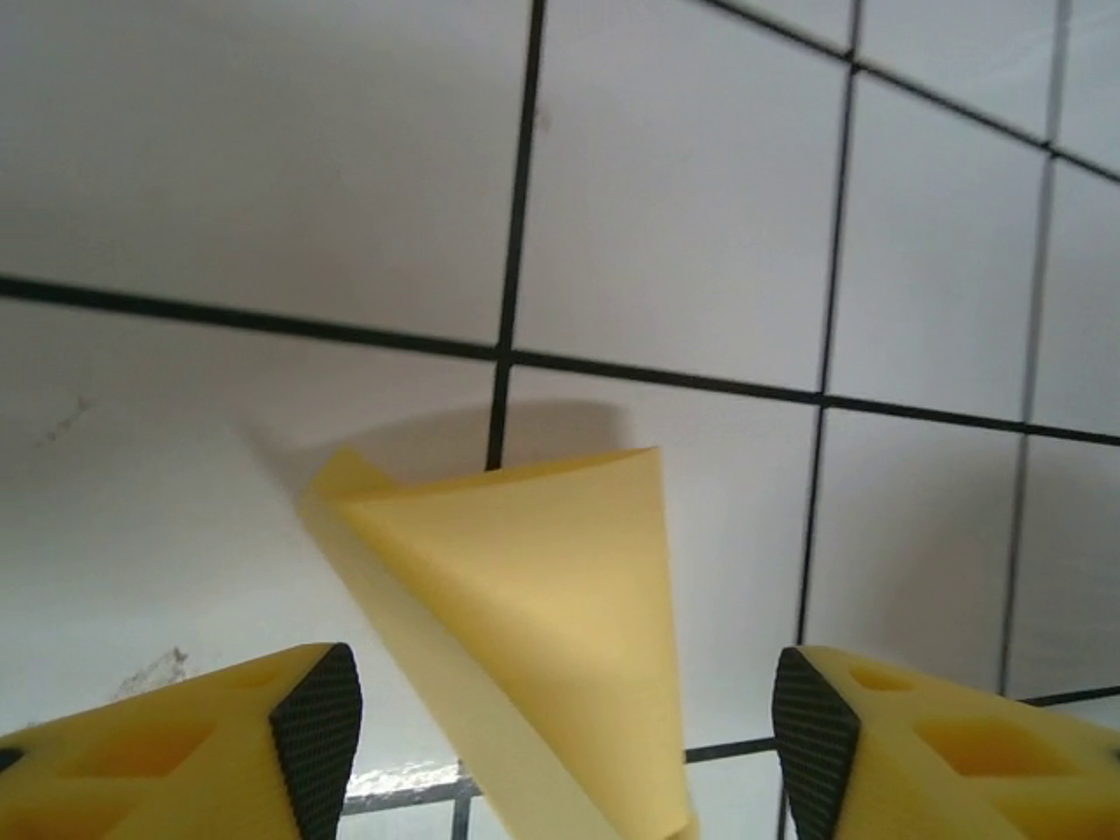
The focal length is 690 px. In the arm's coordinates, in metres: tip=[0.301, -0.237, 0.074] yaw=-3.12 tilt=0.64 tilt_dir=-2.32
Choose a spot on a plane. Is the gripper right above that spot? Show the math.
Plane: pixel (545, 595)
Spot straight below the gripper: (443, 585)
Offset right in the image ≈ 0.023 m
Offset up in the image ≈ -0.004 m
Image right, in the arm's axes = (cos(yaw), sin(yaw)) = (cos(-3.12), sin(-3.12)) = (-1.000, -0.022)
Image up, in the arm's axes = (-sin(yaw), cos(yaw)) = (0.022, -1.000)
Move = offset right · image right + offset up · image up = 0.023 · (-1.000, -0.022) + (-0.004) · (0.022, -1.000) = (-0.023, 0.003) m
Target = tip + move = (0.301, -0.237) + (-0.023, 0.003) = (0.278, -0.234) m
Length of the move = √((-0.023)² + 0.003²) = 0.023 m
Lined up (within 0.02 m)? 0.023 ≥ 0.02, so no
